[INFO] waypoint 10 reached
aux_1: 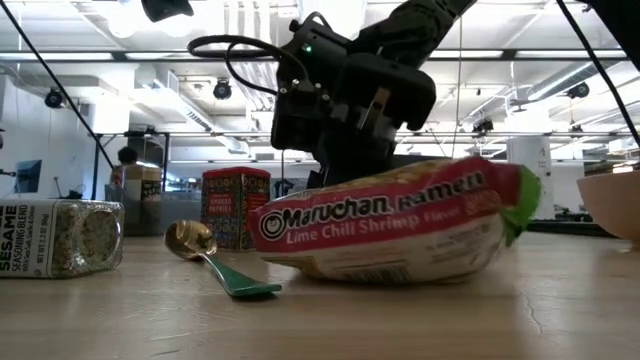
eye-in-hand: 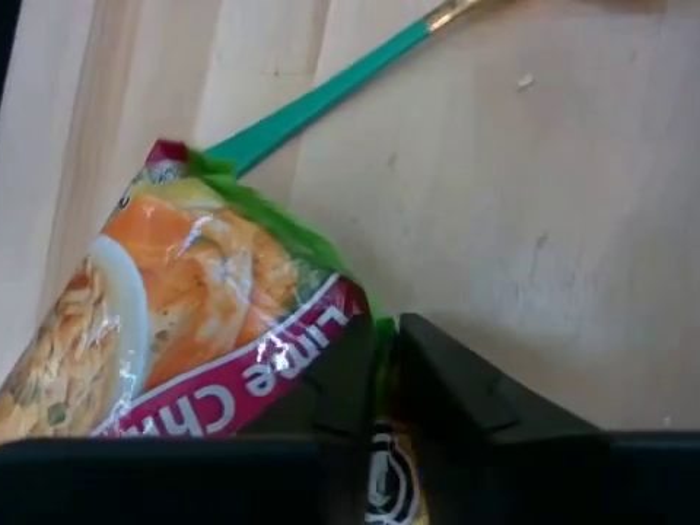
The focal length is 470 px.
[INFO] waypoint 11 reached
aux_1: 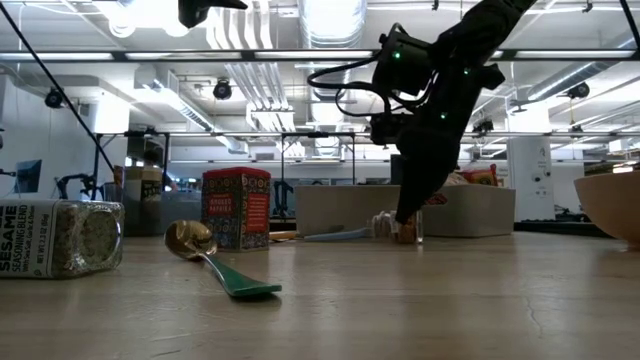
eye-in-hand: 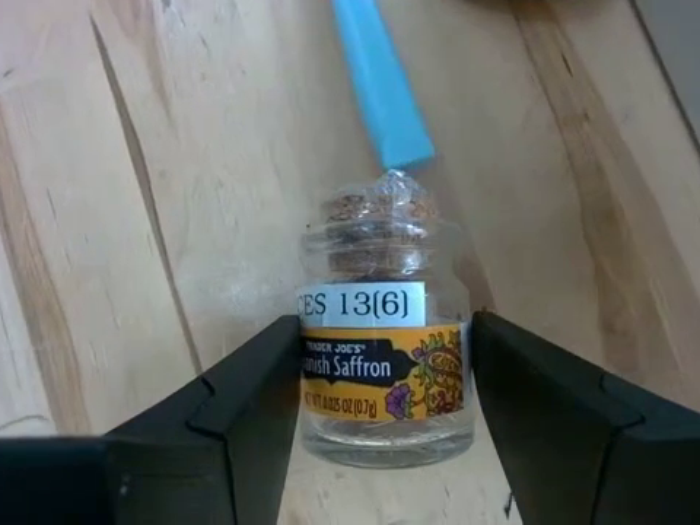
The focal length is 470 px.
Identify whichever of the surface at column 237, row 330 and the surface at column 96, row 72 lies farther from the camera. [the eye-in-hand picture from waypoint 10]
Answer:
surface at column 96, row 72
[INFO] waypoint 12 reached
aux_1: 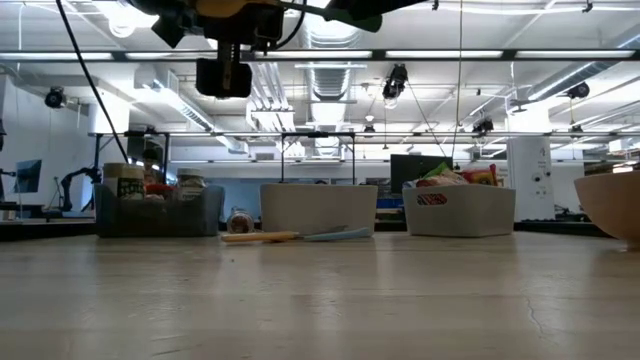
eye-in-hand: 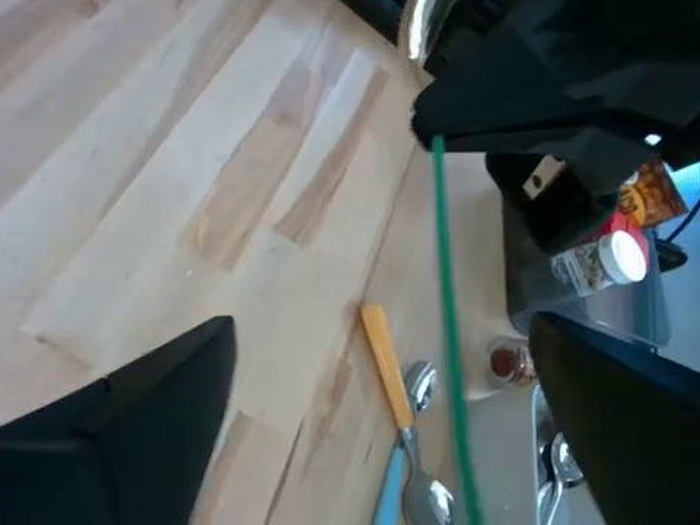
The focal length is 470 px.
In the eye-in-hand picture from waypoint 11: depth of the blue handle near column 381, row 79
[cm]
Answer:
12.1
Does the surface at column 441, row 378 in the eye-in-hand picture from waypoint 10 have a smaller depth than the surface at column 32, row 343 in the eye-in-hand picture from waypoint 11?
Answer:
Yes.
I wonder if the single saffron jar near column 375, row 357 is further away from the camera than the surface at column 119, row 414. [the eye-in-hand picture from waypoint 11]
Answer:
No.
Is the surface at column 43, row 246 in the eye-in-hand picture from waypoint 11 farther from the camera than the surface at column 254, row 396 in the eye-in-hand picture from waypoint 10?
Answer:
Yes.
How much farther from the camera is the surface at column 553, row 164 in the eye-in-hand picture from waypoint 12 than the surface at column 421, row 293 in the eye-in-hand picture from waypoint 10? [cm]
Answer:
8.0
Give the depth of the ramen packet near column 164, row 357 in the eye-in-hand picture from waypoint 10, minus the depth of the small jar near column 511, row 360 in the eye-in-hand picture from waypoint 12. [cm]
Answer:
-30.0
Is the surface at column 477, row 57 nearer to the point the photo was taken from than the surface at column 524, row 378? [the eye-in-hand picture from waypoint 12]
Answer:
Yes.
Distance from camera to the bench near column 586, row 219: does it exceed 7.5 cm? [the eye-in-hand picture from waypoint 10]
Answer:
Yes.
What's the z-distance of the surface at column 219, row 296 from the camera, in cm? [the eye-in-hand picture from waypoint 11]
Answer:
12.6
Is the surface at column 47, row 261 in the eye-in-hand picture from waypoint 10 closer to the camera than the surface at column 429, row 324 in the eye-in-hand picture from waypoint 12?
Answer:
Yes.
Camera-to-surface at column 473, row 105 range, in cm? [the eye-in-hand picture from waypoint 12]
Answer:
12.7
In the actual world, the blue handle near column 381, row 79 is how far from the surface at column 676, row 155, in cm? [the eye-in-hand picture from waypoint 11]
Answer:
8.1
